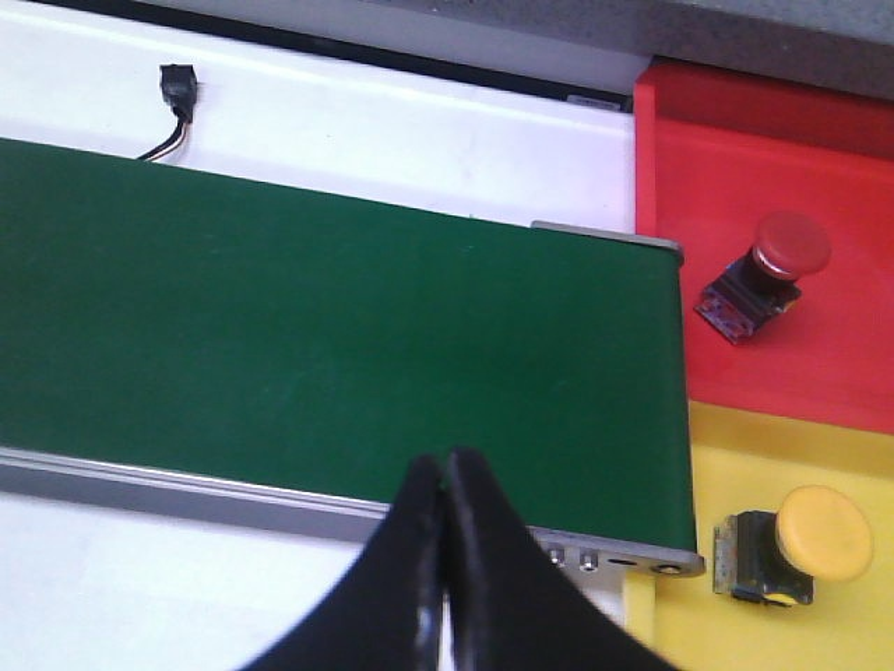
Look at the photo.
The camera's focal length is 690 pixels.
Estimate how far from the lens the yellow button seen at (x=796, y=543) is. I'd estimate 10.8 in.
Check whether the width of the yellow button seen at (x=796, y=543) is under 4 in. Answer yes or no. yes
